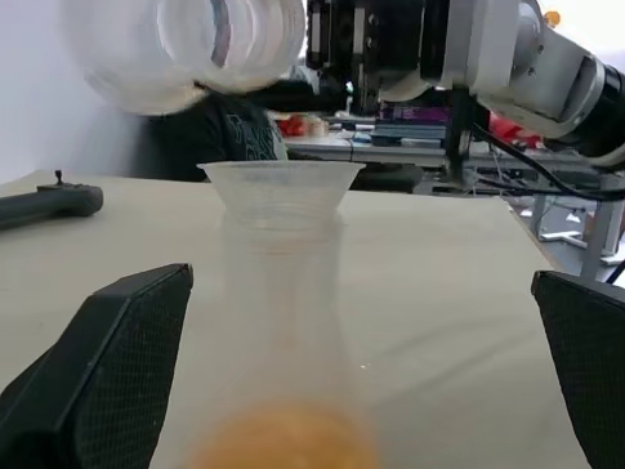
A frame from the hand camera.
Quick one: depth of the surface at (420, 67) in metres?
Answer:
0.267 m.
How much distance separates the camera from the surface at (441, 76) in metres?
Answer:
0.268 m.
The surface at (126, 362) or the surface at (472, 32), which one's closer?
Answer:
The surface at (126, 362).
